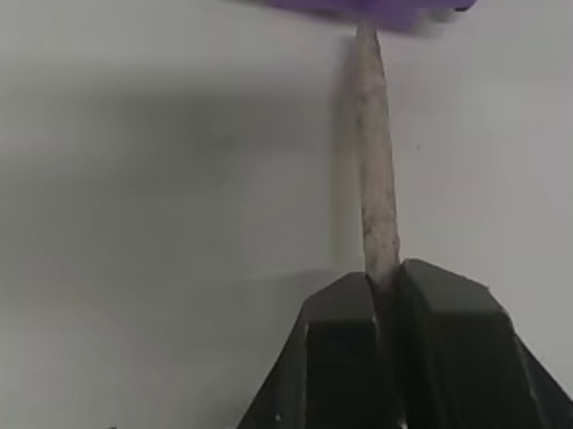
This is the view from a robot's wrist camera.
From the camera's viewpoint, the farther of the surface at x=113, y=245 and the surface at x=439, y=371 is the surface at x=113, y=245.
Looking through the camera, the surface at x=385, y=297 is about 0.096 m away.
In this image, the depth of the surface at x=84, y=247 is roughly 0.110 m.
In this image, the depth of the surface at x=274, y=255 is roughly 0.112 m.
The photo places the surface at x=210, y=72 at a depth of 0.113 m.
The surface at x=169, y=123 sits 0.112 m from the camera.
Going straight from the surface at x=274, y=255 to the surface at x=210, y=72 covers 0.028 m.
